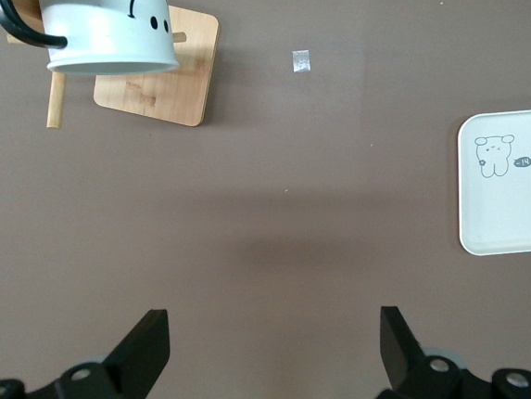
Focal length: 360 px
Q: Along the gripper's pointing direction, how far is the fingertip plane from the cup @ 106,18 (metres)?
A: 0.090
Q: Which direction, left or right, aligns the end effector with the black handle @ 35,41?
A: left
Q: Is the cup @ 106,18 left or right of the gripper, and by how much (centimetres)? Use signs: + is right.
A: -12.0
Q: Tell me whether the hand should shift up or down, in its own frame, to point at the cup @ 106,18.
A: up
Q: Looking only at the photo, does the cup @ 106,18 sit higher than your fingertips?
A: yes
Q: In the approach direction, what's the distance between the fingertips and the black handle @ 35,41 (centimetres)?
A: 7.2
